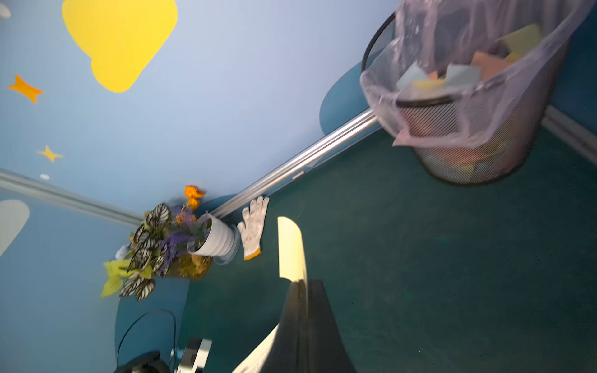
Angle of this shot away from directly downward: 48 degrees
